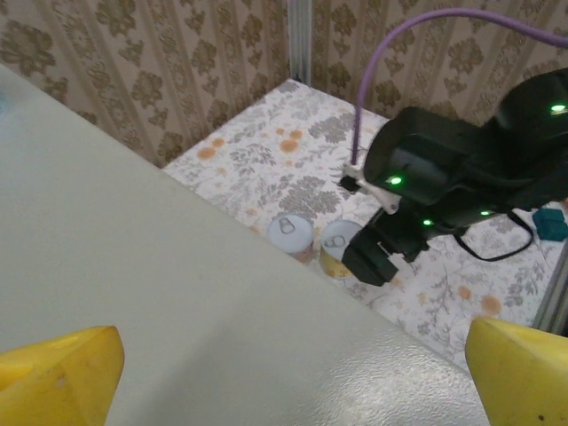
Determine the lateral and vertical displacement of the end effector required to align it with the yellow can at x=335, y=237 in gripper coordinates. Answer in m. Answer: 0.072 metres right / 0.196 metres down.
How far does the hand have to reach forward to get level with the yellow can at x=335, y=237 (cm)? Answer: Approx. 39.8 centimetres.
